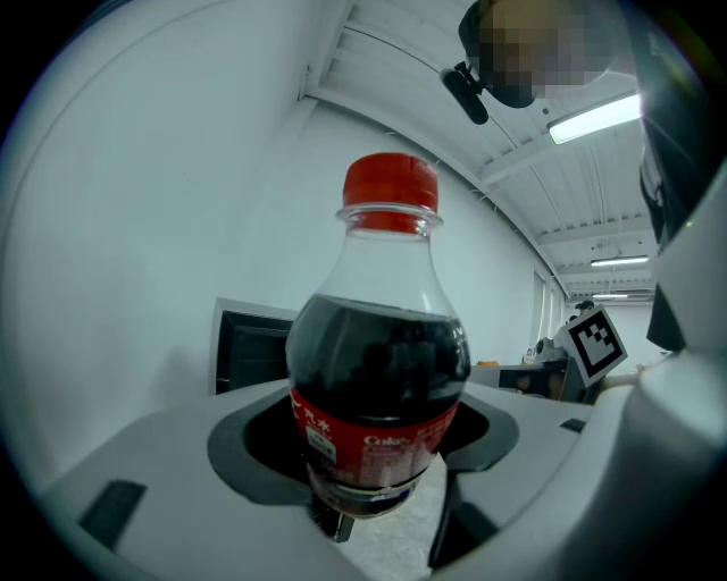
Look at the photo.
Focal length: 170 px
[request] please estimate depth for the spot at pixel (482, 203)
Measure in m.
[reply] 1.763 meters.
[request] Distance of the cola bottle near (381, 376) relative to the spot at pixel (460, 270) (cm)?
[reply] 176.6 centimeters.
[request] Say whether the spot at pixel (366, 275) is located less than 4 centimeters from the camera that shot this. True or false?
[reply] False.
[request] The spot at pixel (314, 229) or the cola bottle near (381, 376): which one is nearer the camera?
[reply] The cola bottle near (381, 376).
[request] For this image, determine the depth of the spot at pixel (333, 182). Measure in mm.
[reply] 1095 millimeters.
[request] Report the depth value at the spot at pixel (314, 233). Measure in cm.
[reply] 103.7 centimeters.
